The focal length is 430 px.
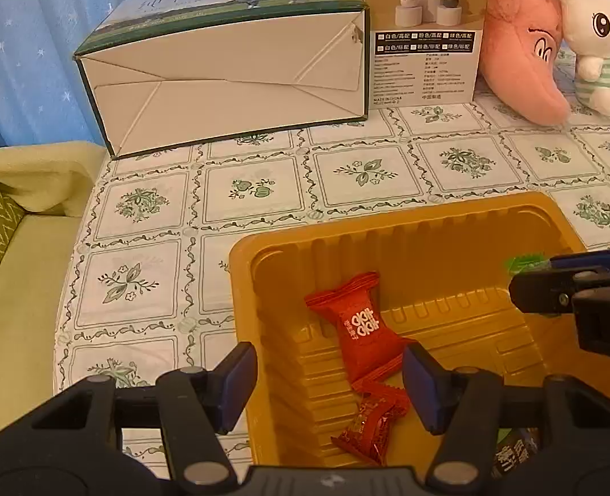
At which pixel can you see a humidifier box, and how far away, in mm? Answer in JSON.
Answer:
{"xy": [421, 17], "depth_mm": 366}

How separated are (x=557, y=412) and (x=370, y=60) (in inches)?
14.81

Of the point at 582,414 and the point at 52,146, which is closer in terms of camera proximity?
the point at 582,414

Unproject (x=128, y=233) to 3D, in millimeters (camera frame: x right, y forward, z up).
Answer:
(-151, 340, 12)

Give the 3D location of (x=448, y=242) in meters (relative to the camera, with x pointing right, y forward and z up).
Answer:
(0.090, 0.257, 0.003)

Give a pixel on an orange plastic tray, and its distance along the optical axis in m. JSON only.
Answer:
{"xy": [399, 224], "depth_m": 0.246}

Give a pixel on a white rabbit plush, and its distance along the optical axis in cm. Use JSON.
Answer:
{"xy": [593, 40], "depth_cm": 36.4}

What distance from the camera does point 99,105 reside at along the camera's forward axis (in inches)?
14.26

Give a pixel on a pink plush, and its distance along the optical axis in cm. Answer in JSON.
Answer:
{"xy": [525, 51], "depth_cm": 39.2}

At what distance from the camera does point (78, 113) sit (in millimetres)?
856

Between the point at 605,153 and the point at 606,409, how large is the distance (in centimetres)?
42.9

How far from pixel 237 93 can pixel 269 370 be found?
0.28 metres

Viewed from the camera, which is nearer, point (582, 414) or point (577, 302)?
point (582, 414)

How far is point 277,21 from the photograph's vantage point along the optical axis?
1.104 ft

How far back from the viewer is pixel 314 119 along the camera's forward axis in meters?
0.42

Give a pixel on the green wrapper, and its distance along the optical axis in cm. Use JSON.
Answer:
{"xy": [525, 265], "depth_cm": 18.8}

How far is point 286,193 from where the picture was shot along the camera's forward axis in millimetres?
361

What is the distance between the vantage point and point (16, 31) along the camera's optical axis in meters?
0.69

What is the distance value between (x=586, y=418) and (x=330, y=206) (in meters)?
0.29

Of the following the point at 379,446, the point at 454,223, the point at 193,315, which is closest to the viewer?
the point at 379,446

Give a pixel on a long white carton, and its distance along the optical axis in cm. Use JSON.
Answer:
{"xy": [229, 76], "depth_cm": 37.0}

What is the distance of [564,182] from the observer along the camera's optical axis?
0.35m

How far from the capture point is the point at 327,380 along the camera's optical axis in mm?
252
